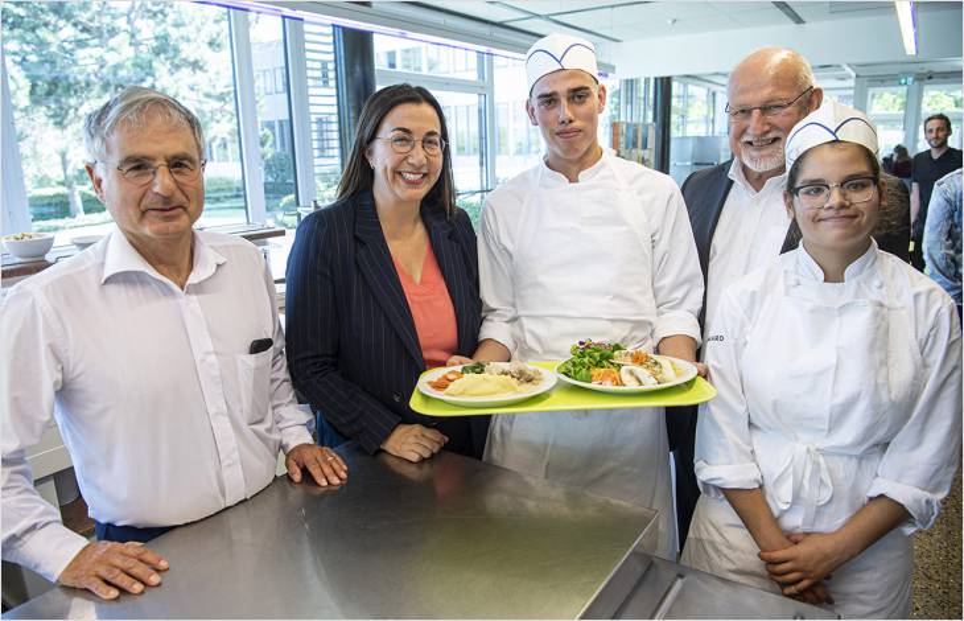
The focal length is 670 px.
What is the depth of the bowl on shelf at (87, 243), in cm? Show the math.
Opposite edges: (71, 243), (104, 236)
Real size ~ 12.8 cm
Size in pixels = sqrt((104 - 71)**2 + (243 - 236)**2) = 34 px
Distance from the camera = focal length * real size / size in pixels = 670 * 12.8 / 34 = 252.2 cm
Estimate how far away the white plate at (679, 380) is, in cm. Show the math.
Opposite edges: (560, 380), (696, 371)
Real size ~ 30.0 cm
Size in pixels = sqrt((696 - 560)**2 + (380 - 371)**2) = 136 px
Distance from the camera = focal length * real size / size in pixels = 670 * 30.0 / 136 = 147.8 cm
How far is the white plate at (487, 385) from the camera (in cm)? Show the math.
Opposite edges: (415, 388), (558, 380)
Real size ~ 30.7 cm
Size in pixels = sqrt((558 - 415)**2 + (388 - 380)**2) = 143 px
Distance from the camera = focal length * real size / size in pixels = 670 * 30.7 / 143 = 143.8 cm
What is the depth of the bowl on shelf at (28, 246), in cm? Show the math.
Opposite edges: (2, 241), (54, 241)
Real size ~ 18.6 cm
Size in pixels = 54 - 2 = 52 px
Distance from the camera = focal length * real size / size in pixels = 670 * 18.6 / 52 = 239.7 cm
